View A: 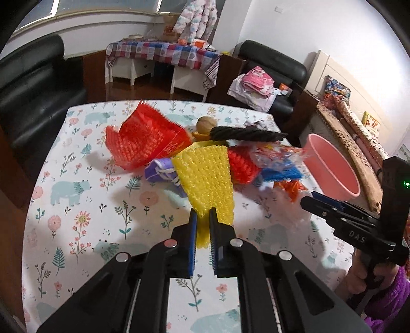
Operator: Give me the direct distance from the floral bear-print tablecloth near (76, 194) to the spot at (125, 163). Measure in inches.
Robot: 3.2 inches.
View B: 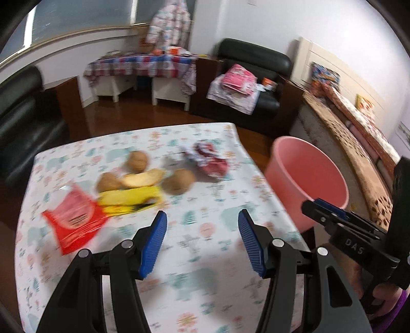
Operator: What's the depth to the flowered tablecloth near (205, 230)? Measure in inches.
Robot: 8.3 inches.
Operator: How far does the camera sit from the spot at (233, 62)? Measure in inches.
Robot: 51.0 inches.
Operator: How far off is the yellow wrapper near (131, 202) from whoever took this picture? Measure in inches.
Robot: 8.0 inches.
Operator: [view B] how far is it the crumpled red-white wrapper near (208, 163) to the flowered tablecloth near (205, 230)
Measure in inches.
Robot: 3.9 inches.
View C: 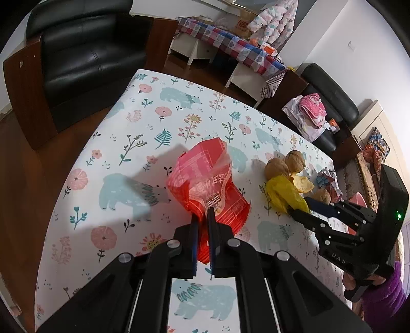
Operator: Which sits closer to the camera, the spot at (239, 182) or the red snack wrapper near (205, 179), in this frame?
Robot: The red snack wrapper near (205, 179).
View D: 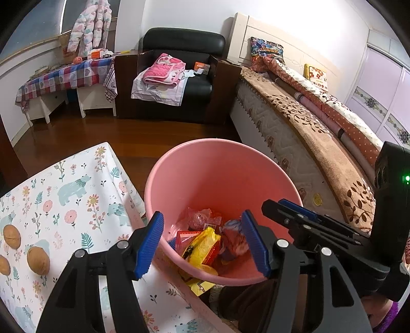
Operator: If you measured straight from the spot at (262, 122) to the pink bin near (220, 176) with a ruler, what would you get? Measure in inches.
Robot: 23.7 inches.
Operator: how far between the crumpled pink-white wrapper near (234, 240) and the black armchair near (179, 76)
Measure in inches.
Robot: 41.8 inches.
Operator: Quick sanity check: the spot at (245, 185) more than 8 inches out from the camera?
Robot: Yes.
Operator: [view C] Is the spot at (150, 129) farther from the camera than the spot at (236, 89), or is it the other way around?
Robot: The spot at (236, 89).
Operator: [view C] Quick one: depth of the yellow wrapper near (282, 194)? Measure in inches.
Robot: 7.0 inches.
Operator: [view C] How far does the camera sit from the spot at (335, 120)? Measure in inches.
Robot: 44.4 inches.
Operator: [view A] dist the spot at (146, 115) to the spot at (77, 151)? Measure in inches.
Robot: 6.1 inches.
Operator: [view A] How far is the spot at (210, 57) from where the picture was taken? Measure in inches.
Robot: 42.3 inches.
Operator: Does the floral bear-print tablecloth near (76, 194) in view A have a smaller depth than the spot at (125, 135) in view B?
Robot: Yes.
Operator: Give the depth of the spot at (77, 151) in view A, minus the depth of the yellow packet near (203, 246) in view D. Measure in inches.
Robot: -3.3 inches.
